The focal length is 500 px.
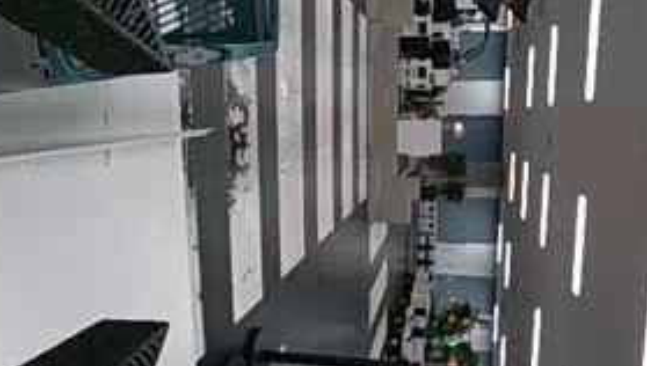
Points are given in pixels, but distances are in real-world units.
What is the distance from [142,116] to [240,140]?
2.100m

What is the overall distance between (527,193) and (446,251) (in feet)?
15.954

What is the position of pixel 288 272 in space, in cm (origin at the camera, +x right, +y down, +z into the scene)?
(-23.8, 61.5, 345.6)

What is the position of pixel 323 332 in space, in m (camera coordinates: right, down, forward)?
(0.000, 1.346, 4.484)

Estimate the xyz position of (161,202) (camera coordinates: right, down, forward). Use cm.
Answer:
(-18.5, 2.3, 58.3)

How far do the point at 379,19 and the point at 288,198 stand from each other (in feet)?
12.443

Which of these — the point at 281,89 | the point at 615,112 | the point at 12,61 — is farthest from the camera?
the point at 615,112

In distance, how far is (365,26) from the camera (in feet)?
20.062

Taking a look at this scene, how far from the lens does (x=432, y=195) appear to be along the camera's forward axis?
14188 millimetres

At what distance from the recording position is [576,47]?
21.440 ft

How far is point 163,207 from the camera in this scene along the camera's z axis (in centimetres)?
58.6

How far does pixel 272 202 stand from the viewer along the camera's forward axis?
3118mm

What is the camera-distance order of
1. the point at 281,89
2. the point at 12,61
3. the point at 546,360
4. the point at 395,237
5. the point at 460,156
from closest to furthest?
1. the point at 12,61
2. the point at 281,89
3. the point at 546,360
4. the point at 395,237
5. the point at 460,156

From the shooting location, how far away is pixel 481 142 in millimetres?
13684

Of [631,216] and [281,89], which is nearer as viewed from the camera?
[281,89]

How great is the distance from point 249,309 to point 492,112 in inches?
475.41

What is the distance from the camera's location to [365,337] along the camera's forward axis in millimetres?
6852

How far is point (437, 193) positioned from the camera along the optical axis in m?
14.157

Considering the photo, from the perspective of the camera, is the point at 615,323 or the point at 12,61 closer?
the point at 12,61

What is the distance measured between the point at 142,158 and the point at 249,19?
19.2cm

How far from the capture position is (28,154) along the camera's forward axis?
372 mm

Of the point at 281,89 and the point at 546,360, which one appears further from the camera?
the point at 546,360

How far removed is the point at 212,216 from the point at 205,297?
0.372m
